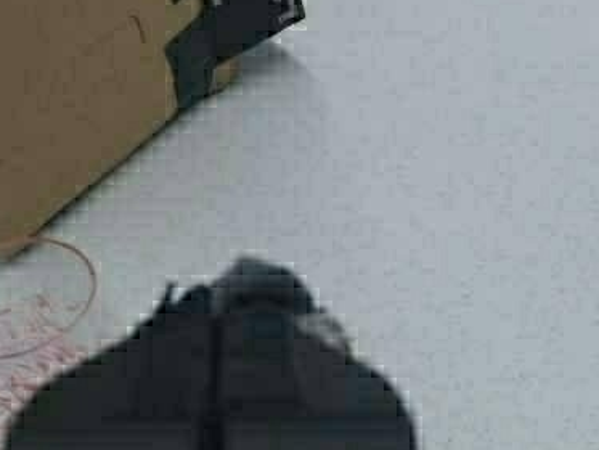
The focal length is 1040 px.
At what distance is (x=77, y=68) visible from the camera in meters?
0.682

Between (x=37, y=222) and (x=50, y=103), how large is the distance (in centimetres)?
8.0

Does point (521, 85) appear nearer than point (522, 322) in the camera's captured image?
No

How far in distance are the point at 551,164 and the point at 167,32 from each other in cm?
28.5

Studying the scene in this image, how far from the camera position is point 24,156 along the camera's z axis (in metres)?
0.664

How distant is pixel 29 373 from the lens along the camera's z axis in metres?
0.331

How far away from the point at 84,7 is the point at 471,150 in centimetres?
28.5

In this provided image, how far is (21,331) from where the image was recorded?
1.198 ft

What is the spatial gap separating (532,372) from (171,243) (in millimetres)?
248

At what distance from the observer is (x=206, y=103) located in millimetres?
805

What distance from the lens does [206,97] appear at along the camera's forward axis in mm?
810

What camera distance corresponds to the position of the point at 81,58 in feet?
2.243

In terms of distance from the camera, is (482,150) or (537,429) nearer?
(537,429)

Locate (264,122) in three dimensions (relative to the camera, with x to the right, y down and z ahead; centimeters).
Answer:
(-2.7, -7.7, 78.0)

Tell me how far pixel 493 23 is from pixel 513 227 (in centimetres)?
26.0

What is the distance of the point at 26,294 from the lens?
1.198 ft

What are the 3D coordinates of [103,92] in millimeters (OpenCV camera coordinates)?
(-134, -91, 705)

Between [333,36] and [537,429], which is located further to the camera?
[333,36]

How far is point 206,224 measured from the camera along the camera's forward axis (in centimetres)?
69.5

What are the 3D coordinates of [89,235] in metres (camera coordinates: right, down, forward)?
(-0.142, 0.007, 0.695)

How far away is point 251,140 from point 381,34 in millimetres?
175
